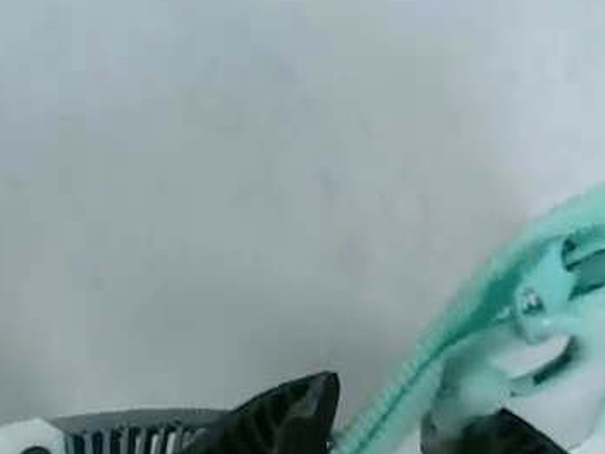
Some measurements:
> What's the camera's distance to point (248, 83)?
Approximately 33.0 centimetres.
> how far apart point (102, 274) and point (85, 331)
Approximately 2.4 centimetres.
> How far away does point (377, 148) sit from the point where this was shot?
Approximately 31.6 centimetres.
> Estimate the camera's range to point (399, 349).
Approximately 29.9 centimetres.
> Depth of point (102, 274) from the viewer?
Approximately 32.5 centimetres.
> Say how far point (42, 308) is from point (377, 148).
Approximately 14.9 centimetres.
